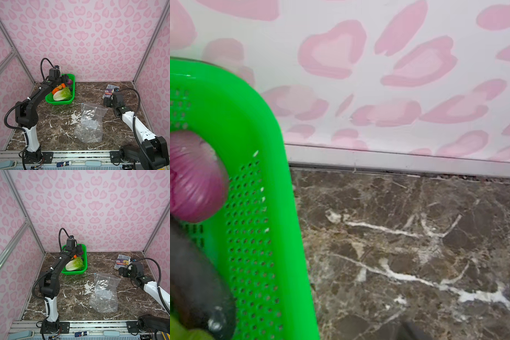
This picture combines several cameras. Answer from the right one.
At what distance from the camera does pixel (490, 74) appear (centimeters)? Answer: Looks like 39.3 cm.
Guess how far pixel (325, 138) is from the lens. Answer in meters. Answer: Estimated at 0.427 m.
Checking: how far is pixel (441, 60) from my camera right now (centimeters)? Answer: Pixel (441, 60) sits about 35.9 cm away.
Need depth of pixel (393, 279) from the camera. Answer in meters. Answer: Its depth is about 0.393 m.
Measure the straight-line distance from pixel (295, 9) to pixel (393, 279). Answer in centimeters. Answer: The distance is about 25.7 cm.
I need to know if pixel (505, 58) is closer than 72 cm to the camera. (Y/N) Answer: Y
